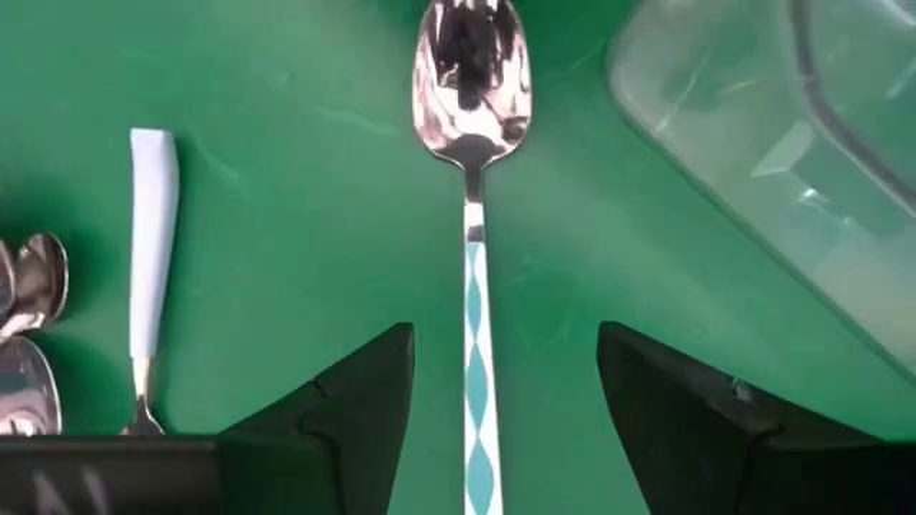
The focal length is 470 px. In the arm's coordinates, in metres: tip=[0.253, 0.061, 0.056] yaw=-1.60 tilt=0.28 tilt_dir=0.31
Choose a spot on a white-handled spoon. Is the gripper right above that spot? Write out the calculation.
White-handled spoon: at (150, 243)
Going straight down, the gripper lands at: (505, 294)
Offset right in the picture: about -0.134 m
Offset up in the picture: about 0.017 m
Picture right, in the arm's axes = (cos(yaw), sin(yaw)) = (cos(-1.60), sin(-1.60)) = (-0.029, -1.000)
Picture up, in the arm's axes = (-sin(yaw), cos(yaw)) = (1.000, -0.029)
Move = offset right * picture right + offset up * picture up = -0.134 * (-0.029, -1.000) + 0.017 * (1.000, -0.029) = (0.021, 0.134) m
Goal = tip + move = (0.253, 0.061) + (0.021, 0.134) = (0.274, 0.195) m
Distance to move = sqrt(0.021^2 + 0.134^2) = 0.136 m
Lined up (within 0.02 m)? 0.136 >= 0.02, so no
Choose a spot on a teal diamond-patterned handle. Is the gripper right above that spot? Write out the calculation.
Teal diamond-patterned handle: at (473, 302)
Going straight down, the gripper lands at: (505, 294)
Offset right in the picture: about -0.011 m
Offset up in the picture: about -0.002 m
Picture right, in the arm's axes = (cos(yaw), sin(yaw)) = (cos(-1.60), sin(-1.60)) = (-0.029, -1.000)
Picture up, in the arm's axes = (-sin(yaw), cos(yaw)) = (1.000, -0.029)
Move = offset right * picture right + offset up * picture up = -0.011 * (-0.029, -1.000) + (-0.002) * (1.000, -0.029) = (-0.002, 0.011) m
Goal = tip + move = (0.253, 0.061) + (-0.002, 0.011) = (0.251, 0.072) m
Distance to move = sqrt((-0.002)^2 + 0.011^2) = 0.011 m
Lined up (within 0.02 m)? 0.011 < 0.02, so yes
